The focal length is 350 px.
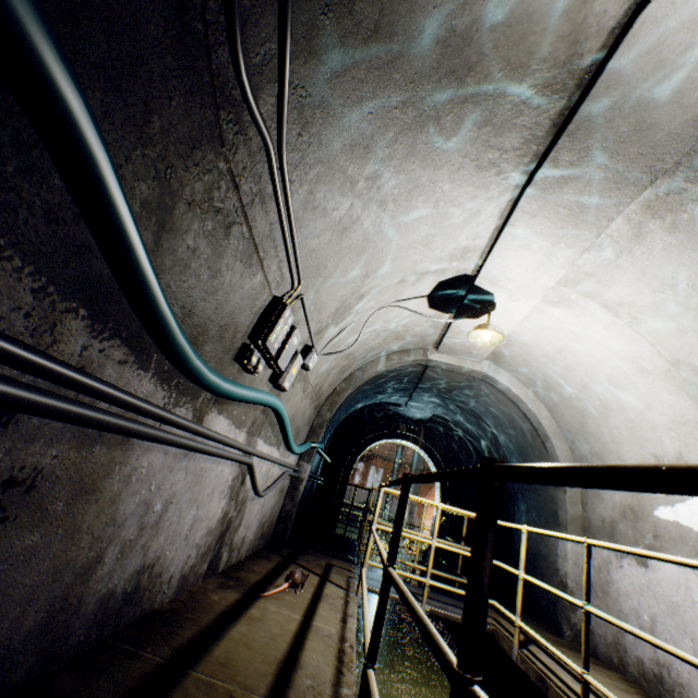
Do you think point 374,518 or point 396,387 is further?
point 396,387

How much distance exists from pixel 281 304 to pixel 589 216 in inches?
109

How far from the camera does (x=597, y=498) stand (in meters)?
5.10

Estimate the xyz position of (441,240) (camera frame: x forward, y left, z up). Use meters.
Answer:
(3.71, -0.98, 1.15)

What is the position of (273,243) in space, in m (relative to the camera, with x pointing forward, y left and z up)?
(2.30, 0.50, 0.69)

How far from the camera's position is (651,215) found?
2.94m

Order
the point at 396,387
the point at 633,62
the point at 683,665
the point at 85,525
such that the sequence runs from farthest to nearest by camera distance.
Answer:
the point at 396,387, the point at 683,665, the point at 633,62, the point at 85,525

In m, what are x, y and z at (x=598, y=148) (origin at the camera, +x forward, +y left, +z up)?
(2.53, -1.80, 1.45)

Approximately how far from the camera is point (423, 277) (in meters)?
4.32

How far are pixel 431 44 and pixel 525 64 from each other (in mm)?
707

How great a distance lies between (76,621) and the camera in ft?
5.27

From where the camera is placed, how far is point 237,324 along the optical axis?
7.69 ft

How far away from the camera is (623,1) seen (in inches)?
75.0

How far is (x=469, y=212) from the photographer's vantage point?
3.37m

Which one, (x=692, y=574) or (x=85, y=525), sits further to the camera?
(x=692, y=574)

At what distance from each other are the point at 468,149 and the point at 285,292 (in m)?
1.82

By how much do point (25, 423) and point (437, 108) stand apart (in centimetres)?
272

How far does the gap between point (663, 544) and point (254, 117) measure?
18.3 feet

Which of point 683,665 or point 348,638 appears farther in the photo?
point 683,665

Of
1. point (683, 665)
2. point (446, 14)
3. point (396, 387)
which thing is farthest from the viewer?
point (396, 387)

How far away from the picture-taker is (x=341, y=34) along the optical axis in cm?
161

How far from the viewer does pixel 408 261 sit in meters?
3.92

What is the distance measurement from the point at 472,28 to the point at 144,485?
3067mm
